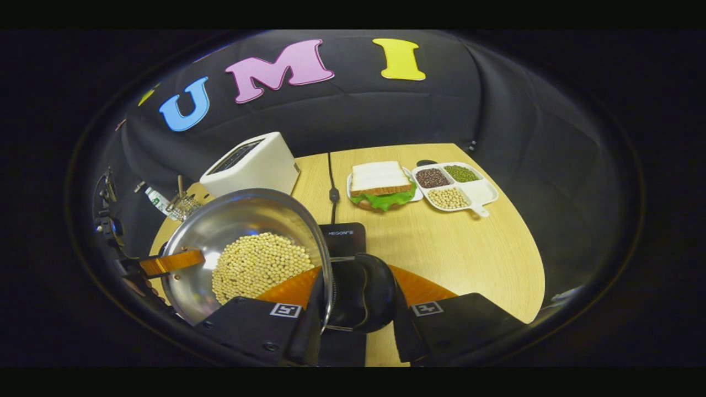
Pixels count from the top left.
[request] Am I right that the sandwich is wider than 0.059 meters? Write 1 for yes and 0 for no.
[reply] 1
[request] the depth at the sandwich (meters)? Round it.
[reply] around 0.25 meters
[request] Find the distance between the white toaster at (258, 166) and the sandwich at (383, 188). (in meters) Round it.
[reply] around 0.21 meters
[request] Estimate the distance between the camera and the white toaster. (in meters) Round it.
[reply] around 0.23 meters
